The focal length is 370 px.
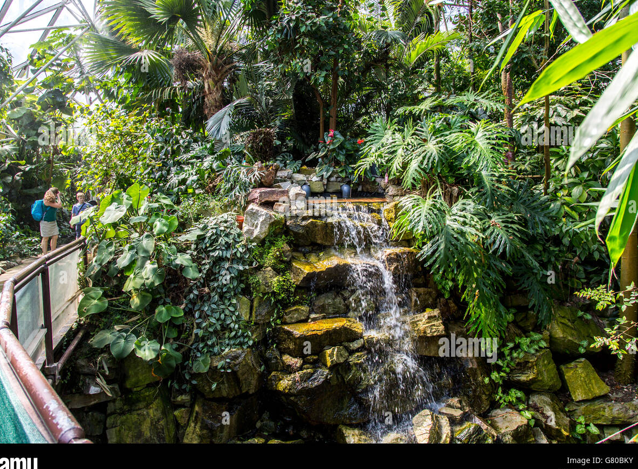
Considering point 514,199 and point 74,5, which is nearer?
point 514,199

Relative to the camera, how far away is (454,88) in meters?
8.61

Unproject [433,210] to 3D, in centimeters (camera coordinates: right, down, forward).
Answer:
(146, -31, 481)

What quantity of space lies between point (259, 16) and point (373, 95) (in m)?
2.84

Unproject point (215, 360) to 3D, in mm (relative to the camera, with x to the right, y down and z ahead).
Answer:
(-1198, 1451, 4258)

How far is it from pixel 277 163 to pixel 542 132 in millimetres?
4161

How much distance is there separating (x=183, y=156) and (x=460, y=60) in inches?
275

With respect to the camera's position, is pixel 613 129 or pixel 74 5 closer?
pixel 613 129

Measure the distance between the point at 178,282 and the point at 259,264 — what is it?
3.48 feet

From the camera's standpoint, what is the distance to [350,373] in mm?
4495

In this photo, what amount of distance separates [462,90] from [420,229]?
18.3 ft

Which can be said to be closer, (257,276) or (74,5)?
(257,276)

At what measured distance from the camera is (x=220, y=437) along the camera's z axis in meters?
4.21

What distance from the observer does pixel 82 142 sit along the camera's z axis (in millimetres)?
7336

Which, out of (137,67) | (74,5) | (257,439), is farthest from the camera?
(74,5)

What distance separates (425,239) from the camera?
5153 millimetres

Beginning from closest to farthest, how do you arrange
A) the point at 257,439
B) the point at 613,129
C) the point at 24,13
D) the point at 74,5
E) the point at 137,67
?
1. the point at 257,439
2. the point at 613,129
3. the point at 137,67
4. the point at 24,13
5. the point at 74,5

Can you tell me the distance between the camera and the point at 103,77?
7.15 m

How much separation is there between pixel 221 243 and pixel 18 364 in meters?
3.63

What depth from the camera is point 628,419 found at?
4573 millimetres

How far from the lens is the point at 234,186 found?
617cm

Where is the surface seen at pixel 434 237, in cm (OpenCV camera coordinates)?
(146, 4, 477)

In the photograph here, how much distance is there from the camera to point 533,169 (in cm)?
596
